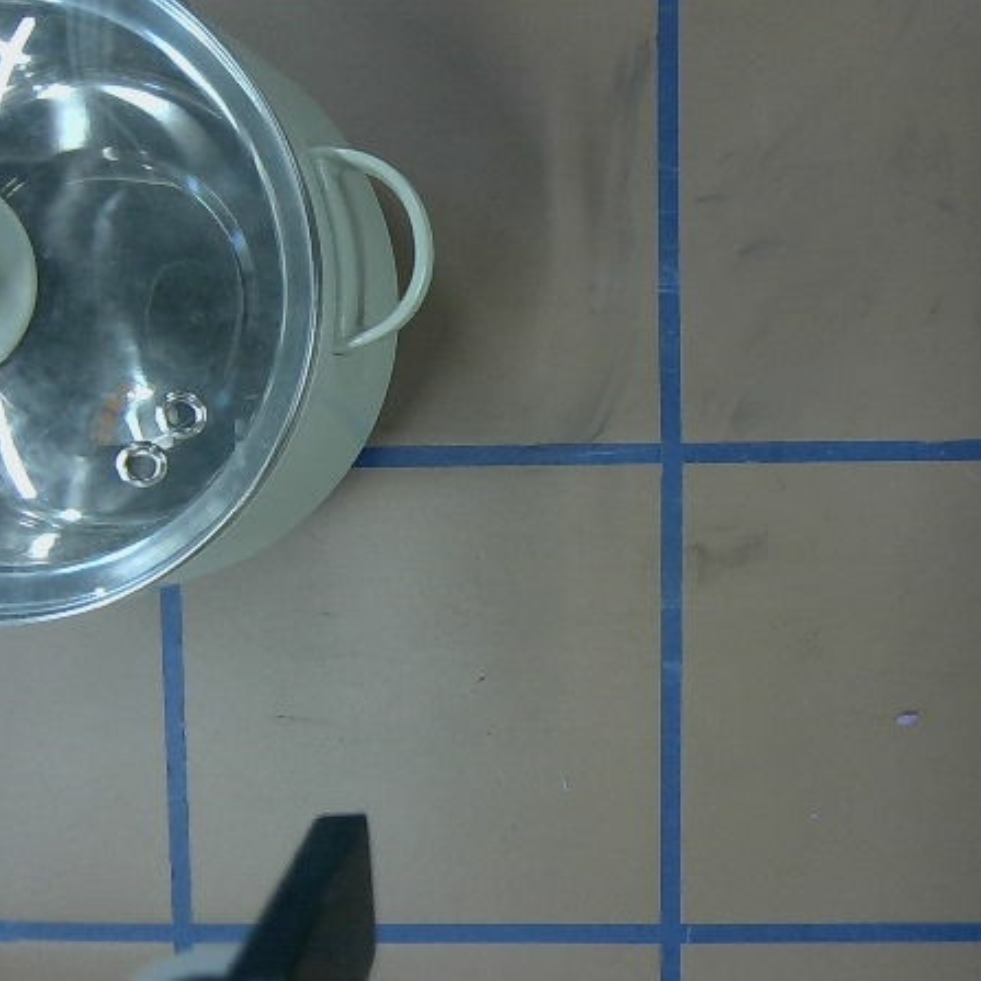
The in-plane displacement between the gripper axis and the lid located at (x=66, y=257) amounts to 22.6 centimeters to the left and 11.4 centimeters up.
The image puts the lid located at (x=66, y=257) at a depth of 40.6 centimeters.
